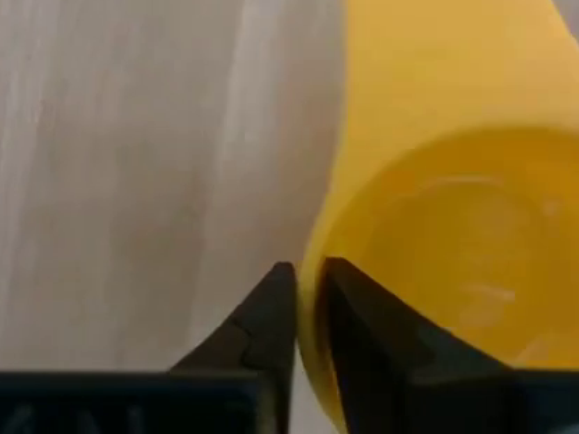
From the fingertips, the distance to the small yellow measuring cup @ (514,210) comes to 5.3 cm.
